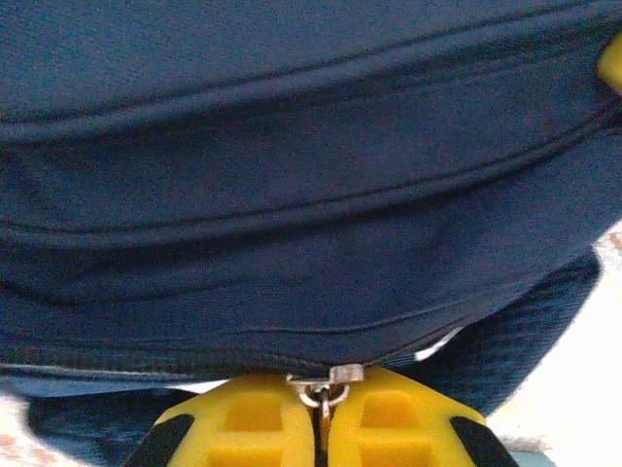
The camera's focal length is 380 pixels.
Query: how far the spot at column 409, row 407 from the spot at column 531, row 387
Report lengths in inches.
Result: The segment joining the spot at column 409, row 407 and the spot at column 531, row 387 has a length of 5.0 inches.
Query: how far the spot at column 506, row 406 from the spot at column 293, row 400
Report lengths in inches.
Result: The segment joining the spot at column 506, row 406 and the spot at column 293, row 400 has a length of 5.3 inches.
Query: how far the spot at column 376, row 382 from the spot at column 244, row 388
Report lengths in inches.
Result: The segment joining the spot at column 376, row 382 and the spot at column 244, row 388 has a length of 1.0 inches.
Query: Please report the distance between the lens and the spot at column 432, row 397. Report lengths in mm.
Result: Along the camera's viewing axis, the spot at column 432, row 397 is 69 millimetres out.
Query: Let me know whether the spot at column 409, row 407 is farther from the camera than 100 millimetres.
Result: no
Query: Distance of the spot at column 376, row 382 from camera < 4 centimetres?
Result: no
